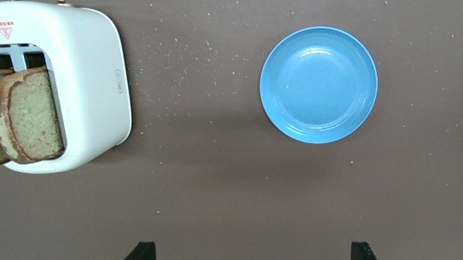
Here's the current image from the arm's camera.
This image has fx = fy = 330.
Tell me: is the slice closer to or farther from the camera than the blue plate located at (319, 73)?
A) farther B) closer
B) closer
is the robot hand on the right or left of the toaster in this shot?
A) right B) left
A) right
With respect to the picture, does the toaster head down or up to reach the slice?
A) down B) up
A) down
